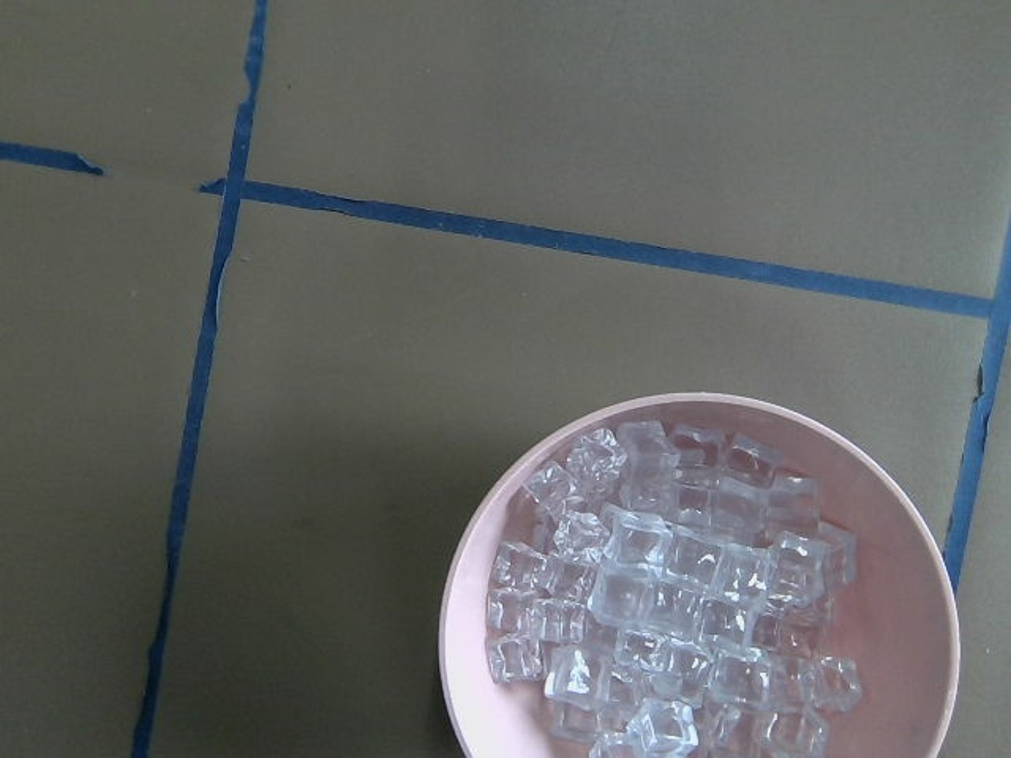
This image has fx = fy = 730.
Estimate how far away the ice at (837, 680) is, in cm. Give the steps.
True span: about 2.3 cm
Endpoints: (837, 657), (837, 711)
Span in pixels = 711 - 657 = 54 px
Depth = focal length * true span / span in pixels = 730 * 2.3 / 54 = 31.1 cm
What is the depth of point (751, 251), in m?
0.375
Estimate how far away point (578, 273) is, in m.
0.382
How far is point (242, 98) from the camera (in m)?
0.393
